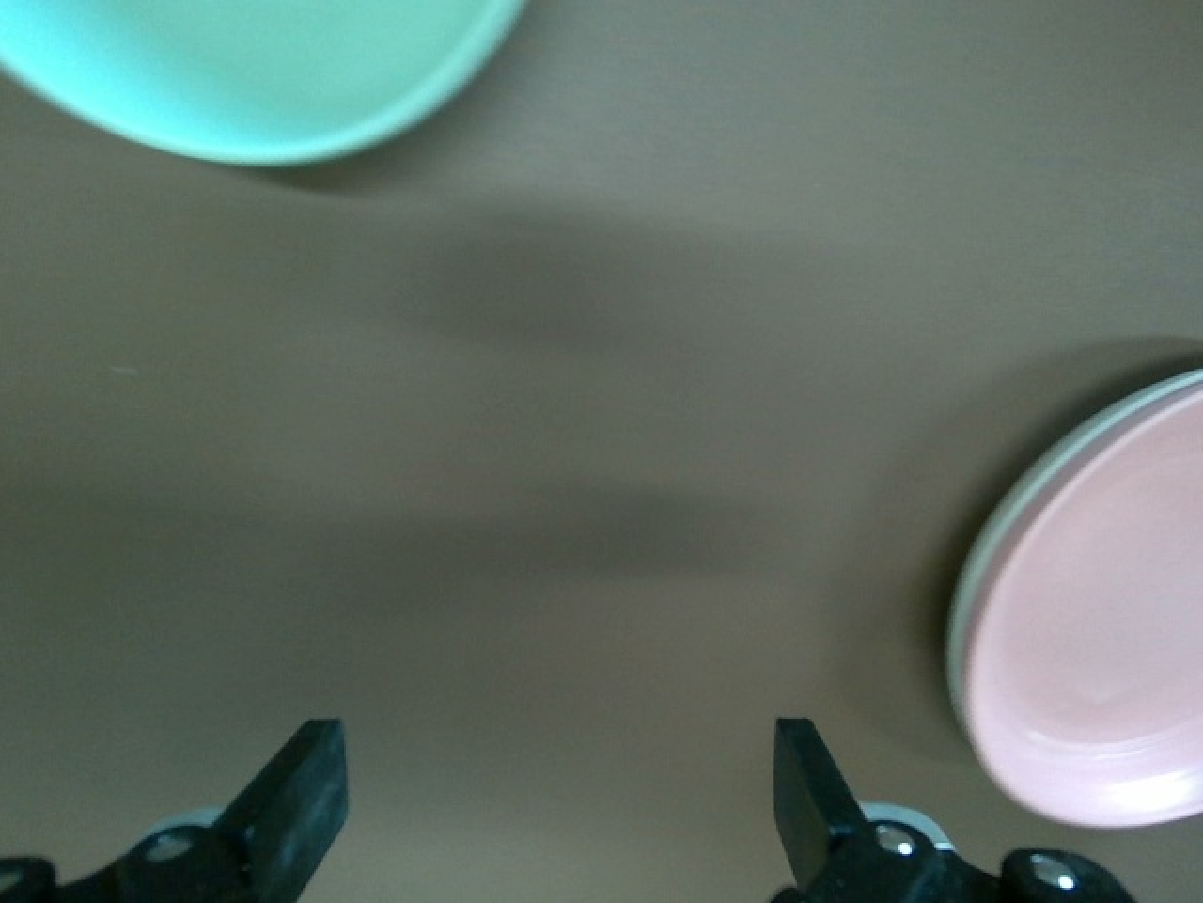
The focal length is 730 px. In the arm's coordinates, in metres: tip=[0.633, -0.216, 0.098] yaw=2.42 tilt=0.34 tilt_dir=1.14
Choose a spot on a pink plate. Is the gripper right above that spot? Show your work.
Pink plate: at (1076, 634)
Where the gripper would land: (547, 516)
Error right in the image ≈ 0.210 m
Error up in the image ≈ -0.064 m
Image right, in the arm's axes = (cos(yaw), sin(yaw)) = (cos(2.42), sin(2.42)) = (-0.751, 0.661)
Image up, in the arm's axes = (-sin(yaw), cos(yaw)) = (-0.661, -0.751)
Move = error right × image right + error up × image up = 0.210 × (-0.751, 0.661) + (-0.064) × (-0.661, -0.751) = (-0.115, 0.187) m
New position = tip + move = (0.633, -0.216) + (-0.115, 0.187) = (0.518, -0.029) m
Length of the move = √((-0.115)² + 0.187²) = 0.220 m
Lined up (within 0.02 m)? 0.220 ≥ 0.02, so no
